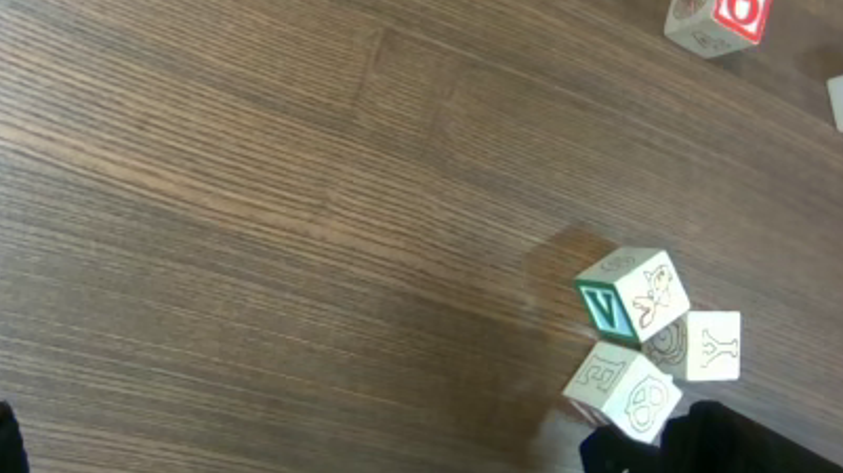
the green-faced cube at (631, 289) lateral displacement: 116 mm right.
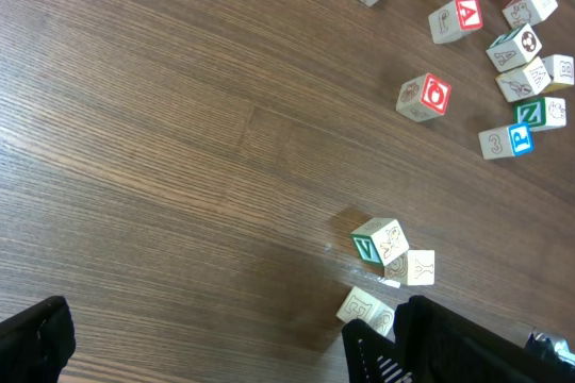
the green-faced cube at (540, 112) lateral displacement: 314 mm right.
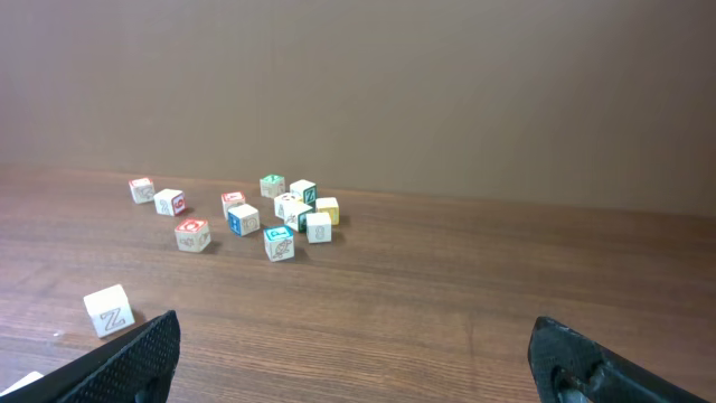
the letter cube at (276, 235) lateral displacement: 94 mm left.
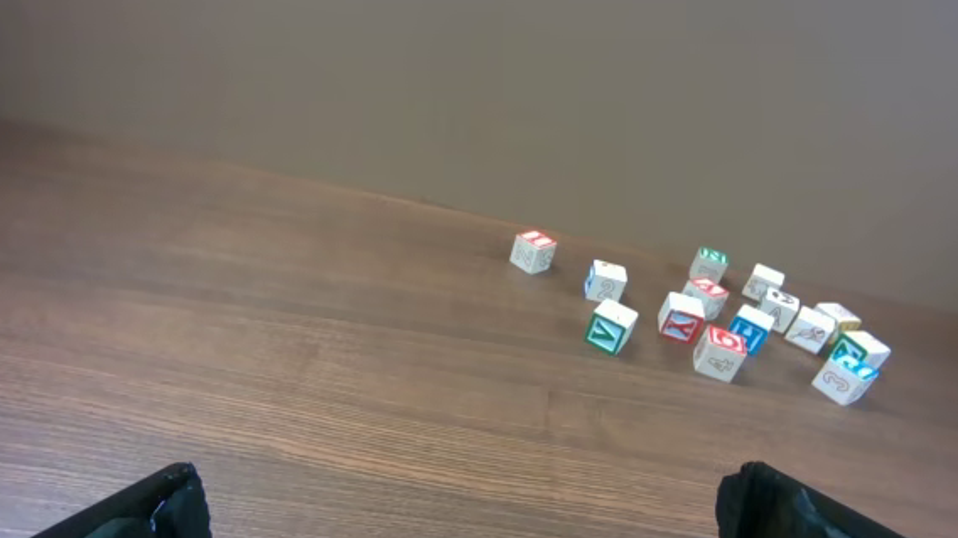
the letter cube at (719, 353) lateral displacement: 199 mm right.
